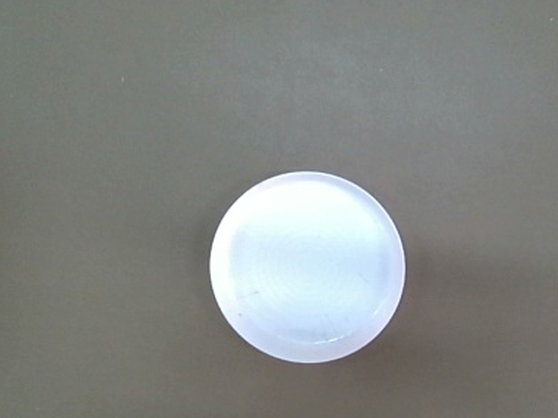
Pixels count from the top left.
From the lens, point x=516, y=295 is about 522 millimeters away.
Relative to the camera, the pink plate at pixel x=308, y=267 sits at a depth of 544 millimeters.
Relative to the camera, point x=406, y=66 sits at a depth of 520 millimeters.
